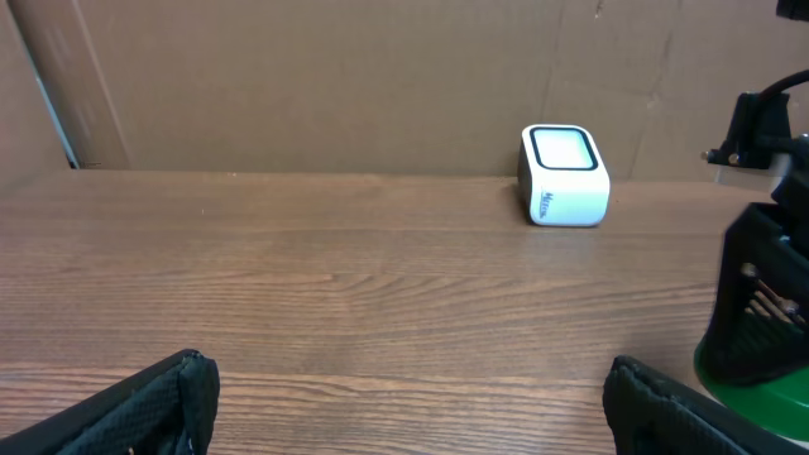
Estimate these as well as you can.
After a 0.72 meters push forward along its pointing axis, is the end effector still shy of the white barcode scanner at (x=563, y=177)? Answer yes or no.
No.

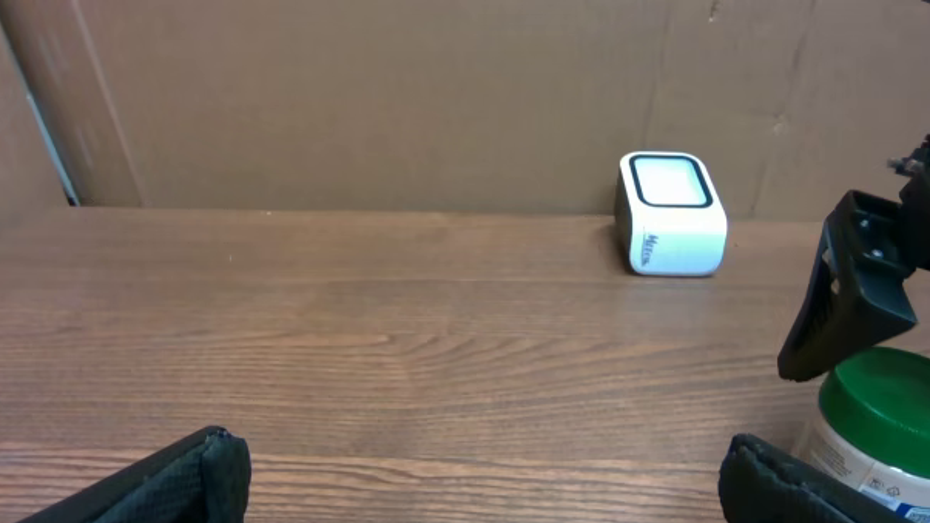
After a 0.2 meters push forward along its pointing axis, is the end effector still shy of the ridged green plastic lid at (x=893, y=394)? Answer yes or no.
No.

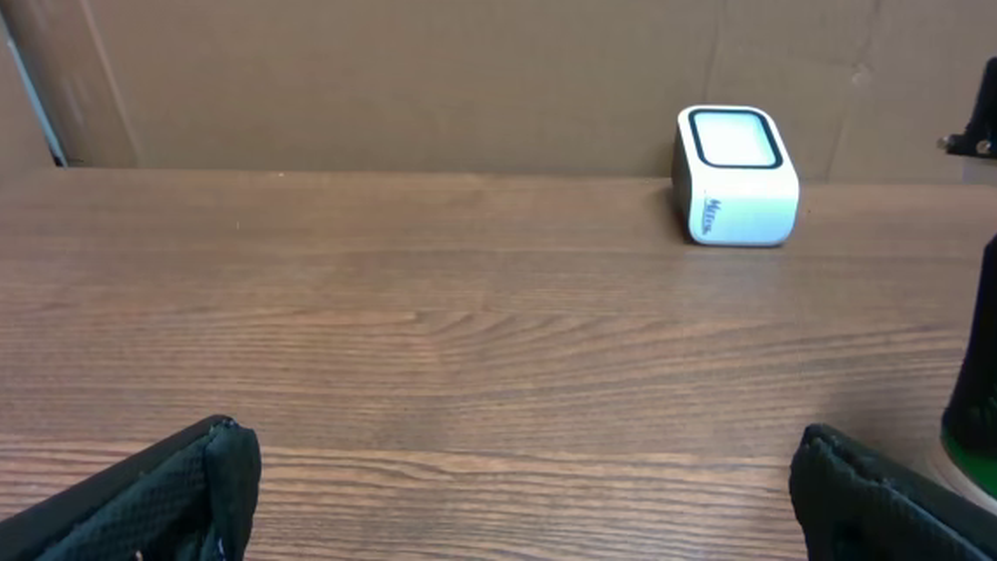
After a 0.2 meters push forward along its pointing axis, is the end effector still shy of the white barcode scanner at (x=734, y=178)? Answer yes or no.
Yes.

